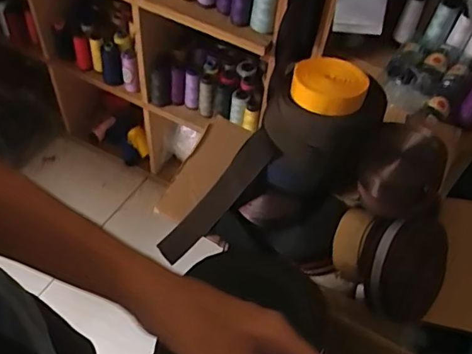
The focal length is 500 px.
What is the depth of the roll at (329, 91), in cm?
60.1
